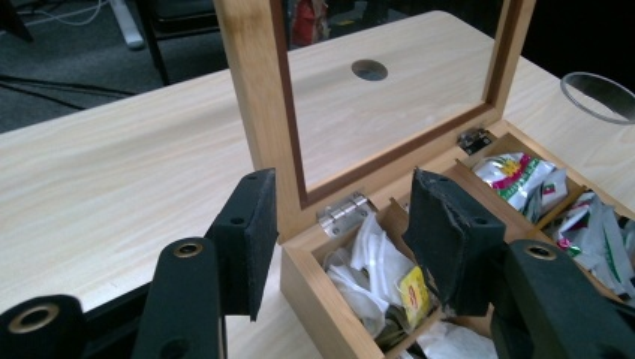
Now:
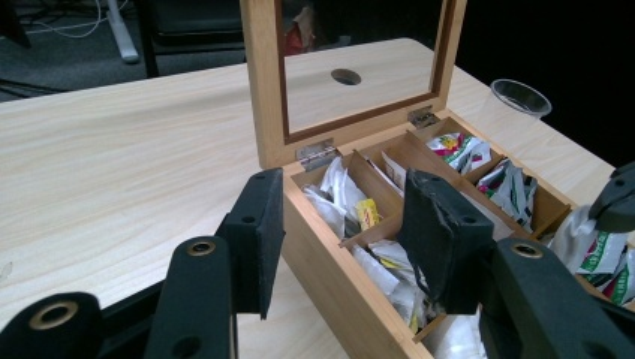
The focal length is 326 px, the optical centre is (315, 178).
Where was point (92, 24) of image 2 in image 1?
[93, 9]
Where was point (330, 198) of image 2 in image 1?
[364, 278]
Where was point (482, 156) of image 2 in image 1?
[555, 187]
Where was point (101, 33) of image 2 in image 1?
[103, 18]
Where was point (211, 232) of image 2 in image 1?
hidden
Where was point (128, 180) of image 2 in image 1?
[117, 236]
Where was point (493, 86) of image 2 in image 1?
[565, 80]
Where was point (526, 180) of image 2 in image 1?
[620, 224]
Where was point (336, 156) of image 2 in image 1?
[369, 211]
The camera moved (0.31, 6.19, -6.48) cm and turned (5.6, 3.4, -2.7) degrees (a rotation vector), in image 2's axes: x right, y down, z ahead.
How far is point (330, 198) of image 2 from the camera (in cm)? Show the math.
In image 1: (364, 278)
Lens distortion: small
With the camera's turn undone = (364, 278) rotated by (-5.6, -3.4, 2.7) degrees = (340, 315)
Shift in y = 315 - 198 = 117 px
Pixels from centre = 315 - 178 = 137 px
Depth = (focal length · move down - pixels from centre · move ahead) / shift = (326 · 6.19 - 137 · (-6.48)) / 117 = (2017.94 - (-887.76)) / 117 = 2905.7 / 117 = 24.8 cm
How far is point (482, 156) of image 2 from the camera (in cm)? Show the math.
In image 1: (555, 187)
Lens distortion: small
With the camera's turn undone = (555, 187) rotated by (-5.6, -3.4, 2.7) degrees = (527, 229)
Shift in y = 229 - 156 = 73 px
Pixels from centre = 229 - 178 = 51 px
Depth = (focal length · move down - pixels from centre · move ahead) / shift = (326 · 6.19 - 51 · (-6.48)) / 73 = (2017.94 - (-330.48)) / 73 = 2348.42 / 73 = 32.2 cm
